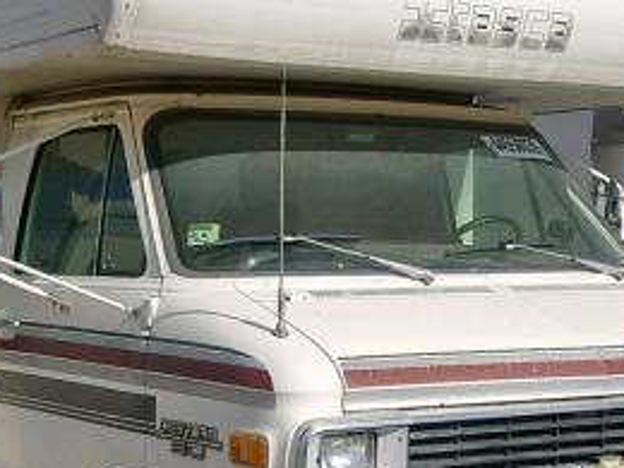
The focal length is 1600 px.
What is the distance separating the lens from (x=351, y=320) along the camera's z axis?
4.70m

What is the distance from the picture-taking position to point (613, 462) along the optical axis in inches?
190

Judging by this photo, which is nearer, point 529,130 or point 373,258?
point 373,258

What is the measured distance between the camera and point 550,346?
4793 millimetres

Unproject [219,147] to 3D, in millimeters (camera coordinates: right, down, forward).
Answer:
(-311, -290, 5375)

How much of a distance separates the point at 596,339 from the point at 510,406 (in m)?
0.47

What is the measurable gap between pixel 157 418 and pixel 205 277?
491 mm

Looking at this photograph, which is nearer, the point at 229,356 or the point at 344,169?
the point at 229,356

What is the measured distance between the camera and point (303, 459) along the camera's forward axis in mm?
4244

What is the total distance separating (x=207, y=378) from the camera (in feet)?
15.1

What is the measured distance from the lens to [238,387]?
14.6 ft

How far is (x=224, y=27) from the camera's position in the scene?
4.89 m

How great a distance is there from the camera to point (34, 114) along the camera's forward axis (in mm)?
5948

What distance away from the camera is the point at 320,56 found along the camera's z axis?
202 inches

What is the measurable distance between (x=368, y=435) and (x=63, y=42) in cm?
160

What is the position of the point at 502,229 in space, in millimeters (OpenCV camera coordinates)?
(691, -16, 5852)

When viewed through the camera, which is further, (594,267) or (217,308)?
(594,267)

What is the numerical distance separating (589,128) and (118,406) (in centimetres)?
341

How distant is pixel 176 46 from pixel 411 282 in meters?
1.10

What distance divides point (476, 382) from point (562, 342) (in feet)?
1.35

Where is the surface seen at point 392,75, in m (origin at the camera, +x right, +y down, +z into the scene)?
(0.27, -0.54, 5.51)
